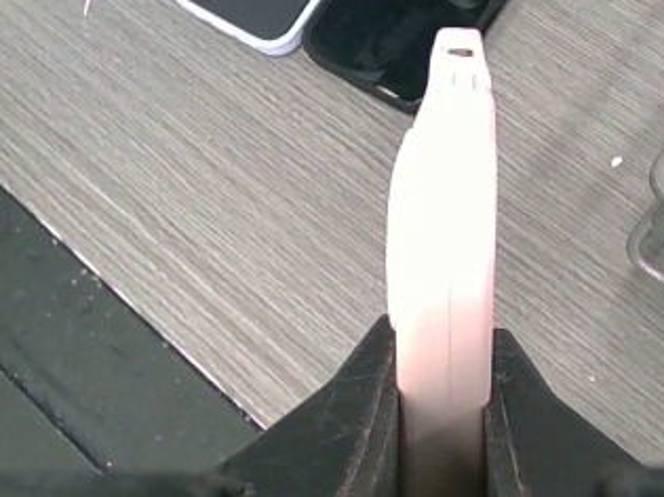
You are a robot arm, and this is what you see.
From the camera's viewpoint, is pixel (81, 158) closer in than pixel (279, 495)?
no

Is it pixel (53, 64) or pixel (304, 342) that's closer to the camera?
pixel (304, 342)

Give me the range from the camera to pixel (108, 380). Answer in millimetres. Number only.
387

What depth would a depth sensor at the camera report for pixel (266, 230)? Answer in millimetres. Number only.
385

